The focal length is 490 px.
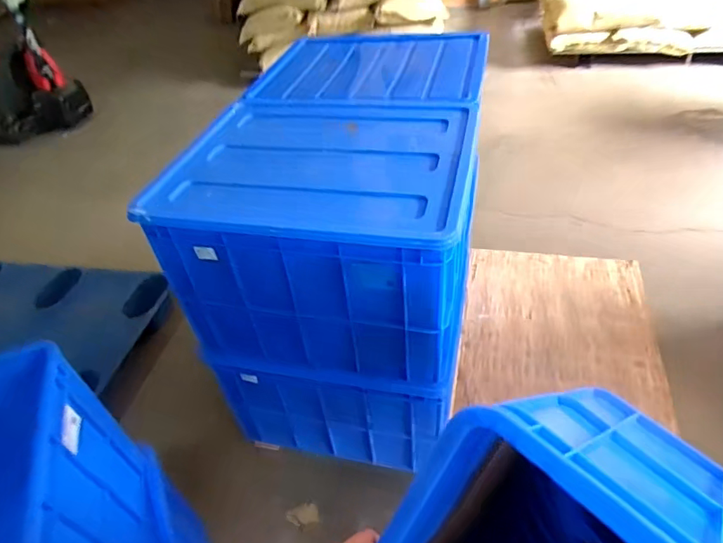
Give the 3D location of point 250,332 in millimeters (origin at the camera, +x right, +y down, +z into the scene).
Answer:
(-241, 131, 1057)

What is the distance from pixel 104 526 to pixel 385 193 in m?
0.758

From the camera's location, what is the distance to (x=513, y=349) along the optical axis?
155.6cm

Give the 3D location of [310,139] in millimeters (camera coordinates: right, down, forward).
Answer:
(-113, -292, 1075)

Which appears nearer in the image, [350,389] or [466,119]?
[466,119]

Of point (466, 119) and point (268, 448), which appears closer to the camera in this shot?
point (466, 119)

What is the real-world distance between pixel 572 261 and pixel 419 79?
0.952 metres

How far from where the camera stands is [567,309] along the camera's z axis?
1635 millimetres

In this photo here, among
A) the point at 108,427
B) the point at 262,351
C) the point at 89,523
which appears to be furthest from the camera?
the point at 262,351

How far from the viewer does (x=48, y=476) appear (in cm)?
70.7

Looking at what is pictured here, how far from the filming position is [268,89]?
4.057 feet

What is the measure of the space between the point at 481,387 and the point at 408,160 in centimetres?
81.3

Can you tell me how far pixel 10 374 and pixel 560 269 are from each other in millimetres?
1627

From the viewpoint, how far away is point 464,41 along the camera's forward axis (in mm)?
1364

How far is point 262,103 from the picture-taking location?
117.8cm

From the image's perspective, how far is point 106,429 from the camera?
92.8 centimetres

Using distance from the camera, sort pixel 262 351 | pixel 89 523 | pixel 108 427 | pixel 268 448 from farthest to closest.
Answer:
pixel 268 448, pixel 262 351, pixel 108 427, pixel 89 523

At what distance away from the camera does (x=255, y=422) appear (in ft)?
4.214

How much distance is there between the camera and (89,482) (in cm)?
82.5

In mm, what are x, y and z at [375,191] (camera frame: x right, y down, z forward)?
(26, -147, 894)

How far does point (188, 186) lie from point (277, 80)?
0.504m

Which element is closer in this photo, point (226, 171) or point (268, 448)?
point (226, 171)

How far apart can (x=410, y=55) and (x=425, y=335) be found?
845mm
